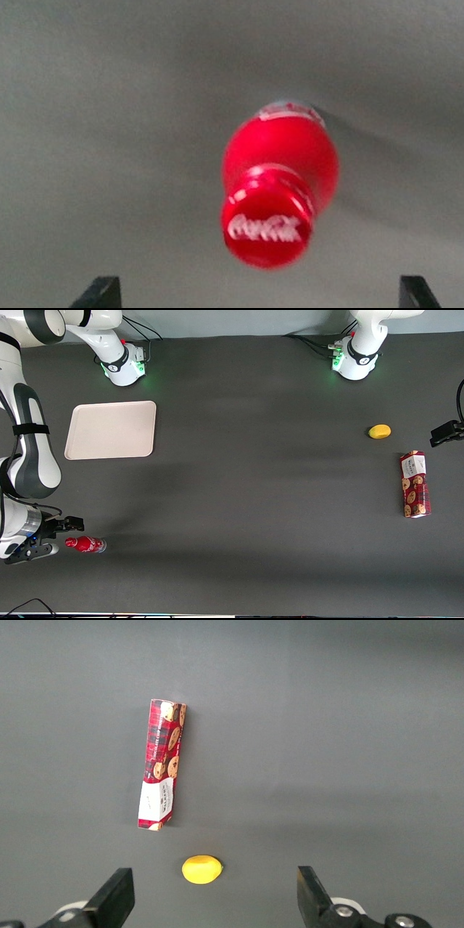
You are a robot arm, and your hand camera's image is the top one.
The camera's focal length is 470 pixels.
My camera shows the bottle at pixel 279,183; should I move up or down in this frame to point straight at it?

Up

